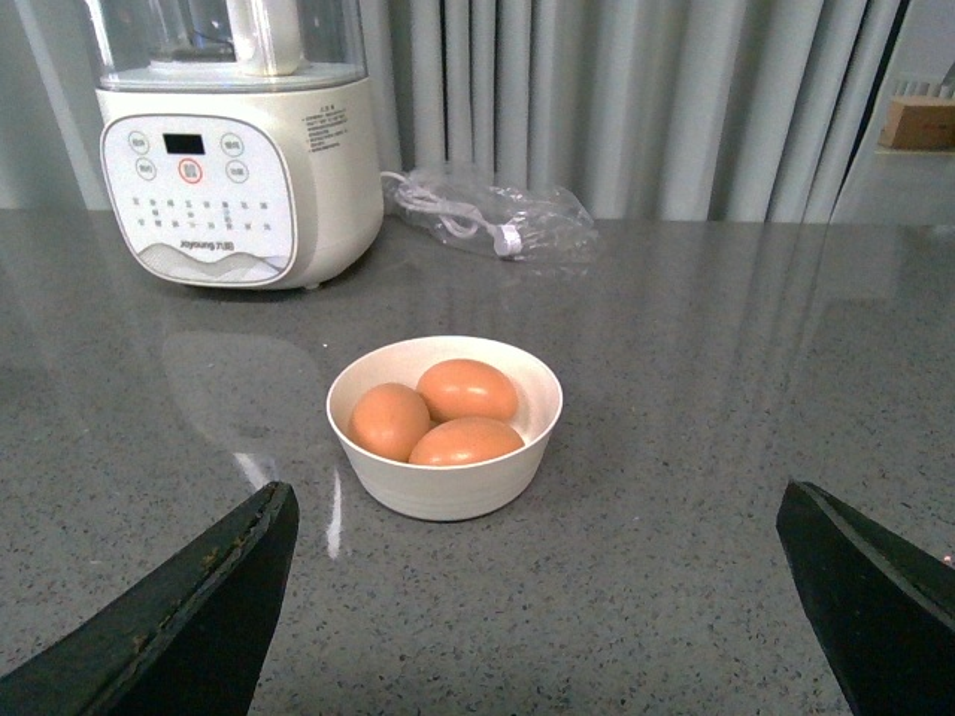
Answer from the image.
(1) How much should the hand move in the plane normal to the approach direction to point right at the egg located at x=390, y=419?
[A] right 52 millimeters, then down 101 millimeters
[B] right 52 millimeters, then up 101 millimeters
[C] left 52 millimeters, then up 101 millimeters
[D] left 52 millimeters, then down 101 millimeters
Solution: D
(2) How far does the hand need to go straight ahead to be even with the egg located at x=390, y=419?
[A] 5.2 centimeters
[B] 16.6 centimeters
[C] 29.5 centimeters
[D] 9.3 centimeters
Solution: B
